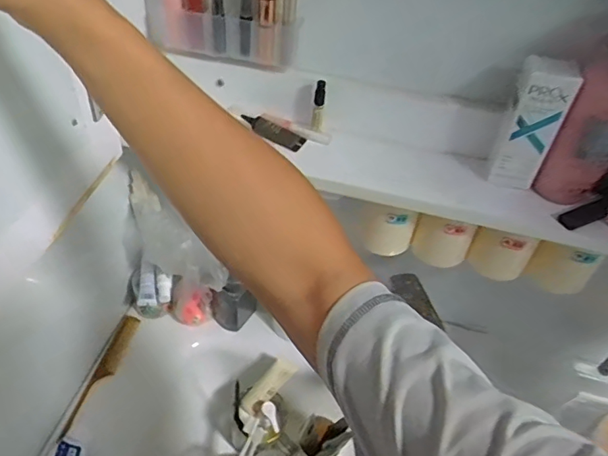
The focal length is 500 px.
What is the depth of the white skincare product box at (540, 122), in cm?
47.9
